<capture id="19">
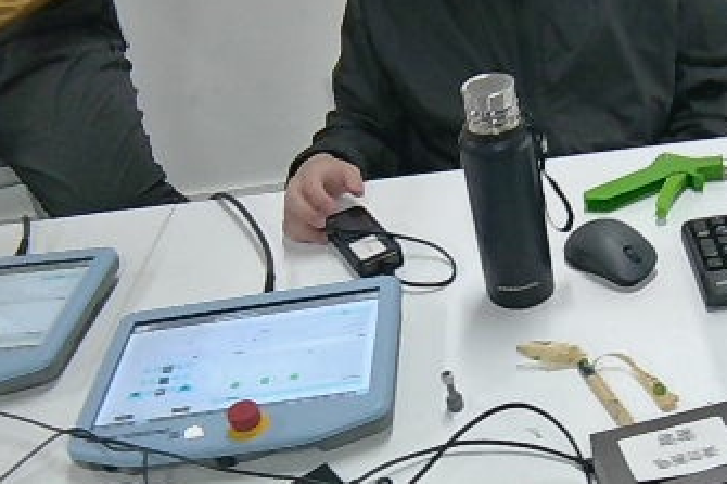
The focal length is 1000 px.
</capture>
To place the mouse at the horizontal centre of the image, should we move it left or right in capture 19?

left

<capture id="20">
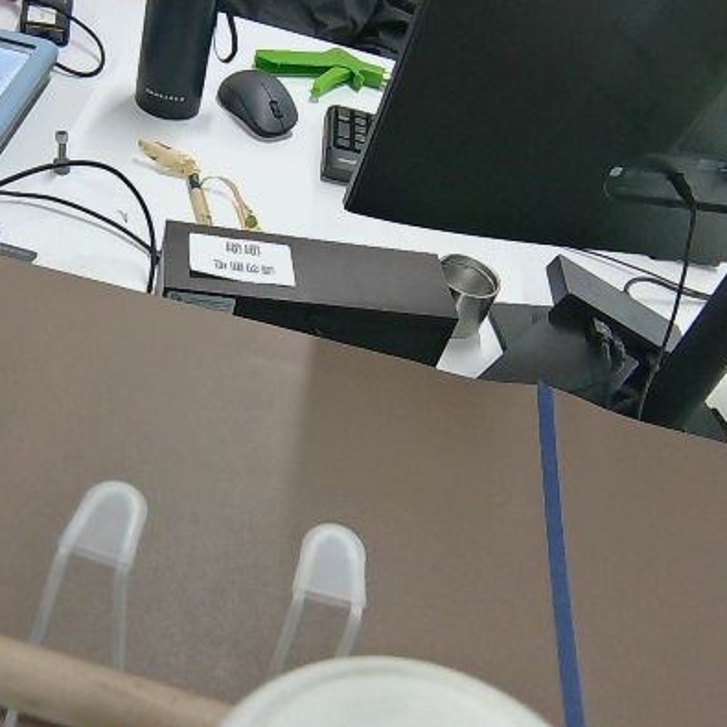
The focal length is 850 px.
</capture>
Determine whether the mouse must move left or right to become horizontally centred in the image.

right

